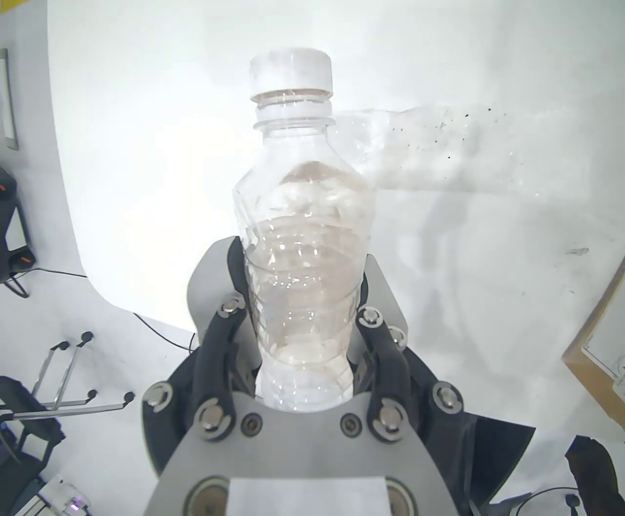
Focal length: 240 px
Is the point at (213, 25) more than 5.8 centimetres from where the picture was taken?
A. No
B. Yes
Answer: B. Yes
